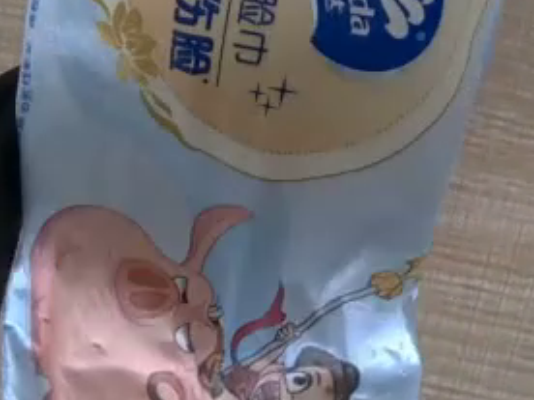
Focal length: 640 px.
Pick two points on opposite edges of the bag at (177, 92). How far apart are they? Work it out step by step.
Actual size ≈ 6.6 cm
Edges: (20, 82), (469, 111)
Size in pixels = sqrt((469 - 20)^2 + (111 - 82)^2) = 450 px
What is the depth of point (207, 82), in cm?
8.8
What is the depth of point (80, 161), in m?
0.094
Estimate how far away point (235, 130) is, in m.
0.089
